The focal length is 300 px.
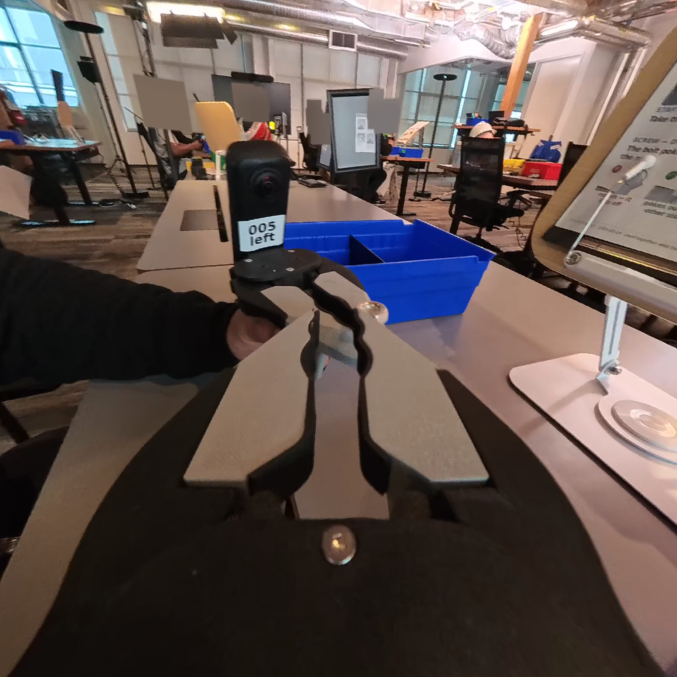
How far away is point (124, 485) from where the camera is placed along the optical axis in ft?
0.202

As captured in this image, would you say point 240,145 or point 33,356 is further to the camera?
point 33,356

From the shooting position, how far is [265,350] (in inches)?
4.04

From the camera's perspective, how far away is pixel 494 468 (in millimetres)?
66

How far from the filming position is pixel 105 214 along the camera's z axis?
372.4cm

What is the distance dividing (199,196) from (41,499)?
1.233m

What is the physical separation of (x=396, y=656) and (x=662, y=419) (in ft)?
1.371

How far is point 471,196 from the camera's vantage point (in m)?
2.724

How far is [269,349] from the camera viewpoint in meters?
0.104

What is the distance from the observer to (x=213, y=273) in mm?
570

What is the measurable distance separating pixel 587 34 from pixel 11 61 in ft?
28.233

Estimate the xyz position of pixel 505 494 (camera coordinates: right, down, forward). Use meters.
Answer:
(0.034, 0.032, 0.061)

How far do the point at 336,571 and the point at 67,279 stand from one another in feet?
1.327

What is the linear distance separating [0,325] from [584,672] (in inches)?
17.19

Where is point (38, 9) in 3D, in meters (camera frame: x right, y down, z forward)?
(-4.332, -4.761, 4.279)

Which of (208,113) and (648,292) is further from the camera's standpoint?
(208,113)

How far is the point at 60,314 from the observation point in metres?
0.299

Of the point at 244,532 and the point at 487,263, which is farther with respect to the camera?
the point at 487,263

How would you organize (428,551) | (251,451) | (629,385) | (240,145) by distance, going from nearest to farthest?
(428,551) < (251,451) < (240,145) < (629,385)

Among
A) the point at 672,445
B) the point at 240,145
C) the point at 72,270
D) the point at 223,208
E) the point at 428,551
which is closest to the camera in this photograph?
the point at 428,551

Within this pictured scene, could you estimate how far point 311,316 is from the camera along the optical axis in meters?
0.122

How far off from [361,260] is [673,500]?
454mm

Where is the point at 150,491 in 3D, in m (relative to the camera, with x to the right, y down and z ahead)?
(-0.038, 0.031, 0.061)
